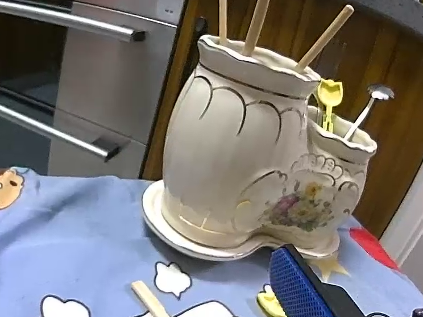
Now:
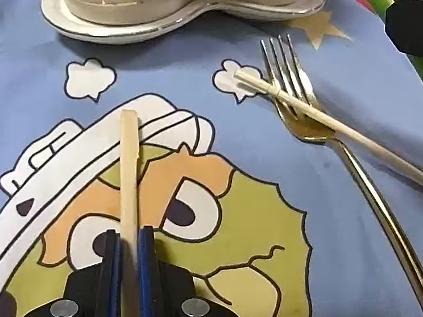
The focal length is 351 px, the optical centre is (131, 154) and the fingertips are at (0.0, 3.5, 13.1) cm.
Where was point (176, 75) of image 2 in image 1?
[232, 289]
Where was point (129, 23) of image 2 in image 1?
[211, 245]
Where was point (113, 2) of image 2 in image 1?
[209, 229]
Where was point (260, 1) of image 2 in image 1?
[297, 244]
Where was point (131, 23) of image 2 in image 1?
[212, 245]
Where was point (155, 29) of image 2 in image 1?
[231, 256]
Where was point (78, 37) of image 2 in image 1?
[174, 246]
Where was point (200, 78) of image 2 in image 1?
[248, 295]
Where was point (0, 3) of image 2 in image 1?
[95, 183]
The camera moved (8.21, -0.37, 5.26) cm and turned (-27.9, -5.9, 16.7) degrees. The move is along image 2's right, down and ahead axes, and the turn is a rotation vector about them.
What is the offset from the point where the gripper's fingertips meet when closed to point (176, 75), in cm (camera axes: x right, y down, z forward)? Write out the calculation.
Match in image 1: (232, 289)
Lens distortion: too large to triangulate
Depth by eye: about 18.3 cm
Right of the camera: about 2.4 cm
Down from the camera: about -4.3 cm
From the fingertips = (right, down, depth) - fingertips = (2.4, -4.3, 18.3) - (0.0, 3.5, 13.1) = (2.4, -7.8, 5.2) cm
Between the fingers? no
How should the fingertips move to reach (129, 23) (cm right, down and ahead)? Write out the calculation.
Match in image 1: (211, 245)
Lens distortion: small
With the camera's turn undone = (211, 245) rotated by (27.9, 5.9, -16.7) degrees = (250, 39)
Disparity in x = 250 - 129 = 121 px
Pixels from centre = 250 - 131 = 119 px
Depth = (focal length * move right - pixels from centre * move ahead) / disparity = (351 * 8.21 - 119 * 5.26) / 121 = (2881.71 - 625.94) / 121 = 2255.77 / 121 = 18.6 cm
Right of the camera: about -0.1 cm
Down from the camera: about -7.3 cm
From the fingertips = (right, down, depth) - fingertips = (-0.1, -7.3, 18.6) - (0.0, 3.5, 13.1) = (-0.1, -10.8, 5.5) cm
Between the fingers? no
